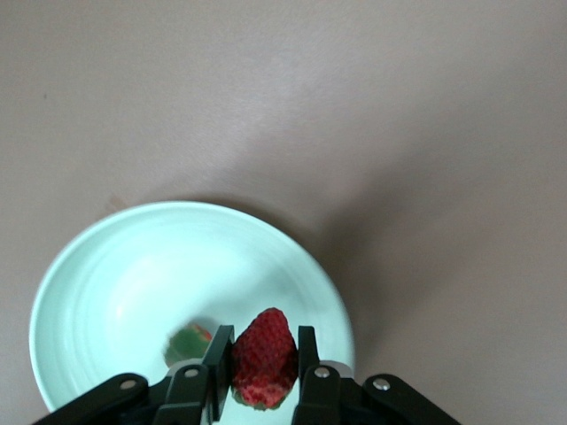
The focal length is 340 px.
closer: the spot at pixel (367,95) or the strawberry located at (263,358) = strawberry located at (263,358)
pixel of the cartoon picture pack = Not in this picture
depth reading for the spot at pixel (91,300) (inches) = 8.9
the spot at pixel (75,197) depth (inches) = 8.7
